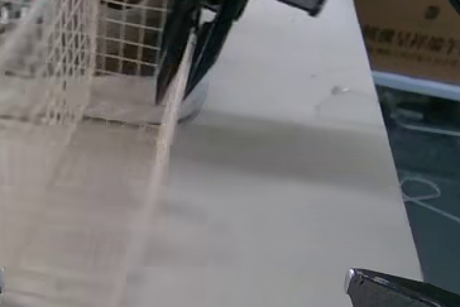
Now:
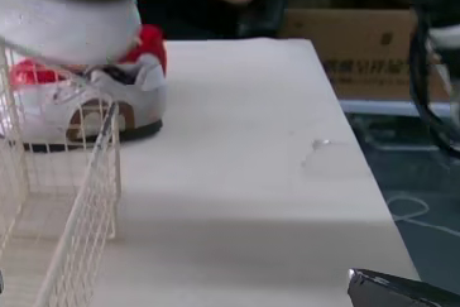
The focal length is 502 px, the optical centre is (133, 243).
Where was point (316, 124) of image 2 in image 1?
[340, 71]
